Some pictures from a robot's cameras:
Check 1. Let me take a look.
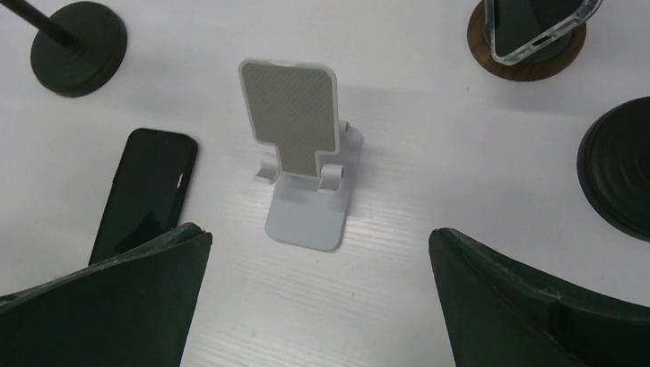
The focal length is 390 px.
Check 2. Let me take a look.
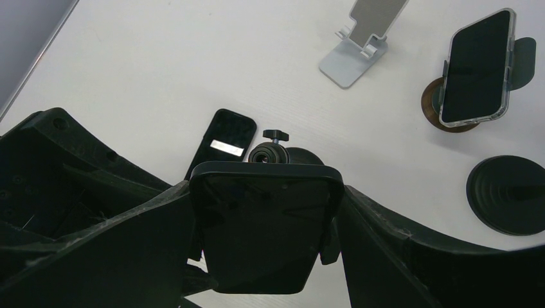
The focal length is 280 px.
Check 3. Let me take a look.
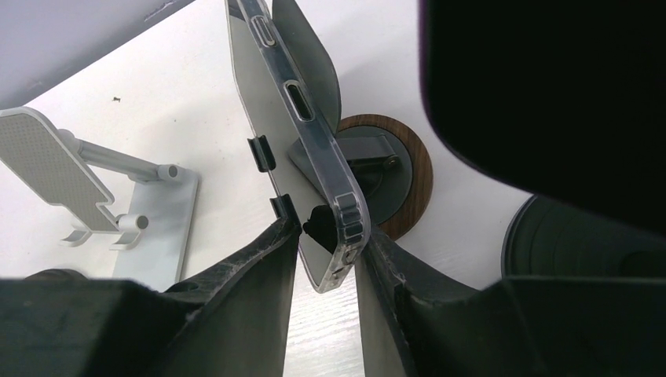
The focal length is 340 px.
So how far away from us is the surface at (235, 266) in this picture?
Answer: 3.5 in
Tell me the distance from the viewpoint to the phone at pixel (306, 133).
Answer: 4.4 in
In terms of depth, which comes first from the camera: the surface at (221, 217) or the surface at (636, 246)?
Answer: The surface at (636, 246)
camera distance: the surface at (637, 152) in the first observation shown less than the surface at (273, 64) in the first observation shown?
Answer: No
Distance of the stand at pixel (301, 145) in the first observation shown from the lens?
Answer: 10.8 in
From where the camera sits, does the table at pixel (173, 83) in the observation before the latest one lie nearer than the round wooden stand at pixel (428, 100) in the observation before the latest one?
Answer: No
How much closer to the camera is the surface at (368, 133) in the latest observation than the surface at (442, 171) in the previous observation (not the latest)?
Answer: 7.3 in
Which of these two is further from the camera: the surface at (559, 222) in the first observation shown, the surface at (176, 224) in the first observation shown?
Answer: The surface at (176, 224) in the first observation shown
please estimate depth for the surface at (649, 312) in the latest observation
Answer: 1.3 in
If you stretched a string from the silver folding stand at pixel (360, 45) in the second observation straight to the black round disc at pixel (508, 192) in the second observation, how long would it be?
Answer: 11.7 in
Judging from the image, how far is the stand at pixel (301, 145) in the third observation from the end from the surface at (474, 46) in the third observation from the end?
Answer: 7.3 in
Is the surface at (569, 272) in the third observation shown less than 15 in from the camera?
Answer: Yes
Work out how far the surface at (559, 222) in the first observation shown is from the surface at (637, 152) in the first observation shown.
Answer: 2.9 in
